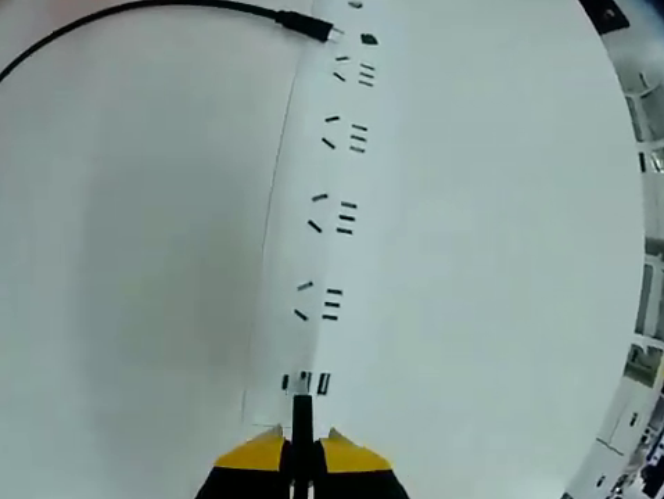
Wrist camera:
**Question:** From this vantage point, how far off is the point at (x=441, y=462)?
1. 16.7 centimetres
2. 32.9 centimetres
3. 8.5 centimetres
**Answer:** 1. 16.7 centimetres

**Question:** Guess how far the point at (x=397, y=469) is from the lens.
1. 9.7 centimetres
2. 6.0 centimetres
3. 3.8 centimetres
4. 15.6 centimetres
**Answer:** 4. 15.6 centimetres

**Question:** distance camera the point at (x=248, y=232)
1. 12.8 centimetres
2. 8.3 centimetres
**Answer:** 1. 12.8 centimetres

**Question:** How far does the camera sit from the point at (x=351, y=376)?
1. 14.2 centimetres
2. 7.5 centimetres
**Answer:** 1. 14.2 centimetres

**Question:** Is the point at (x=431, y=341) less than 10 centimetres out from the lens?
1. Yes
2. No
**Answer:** 2. No

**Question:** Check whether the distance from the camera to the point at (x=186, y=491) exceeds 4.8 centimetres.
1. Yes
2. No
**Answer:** 1. Yes

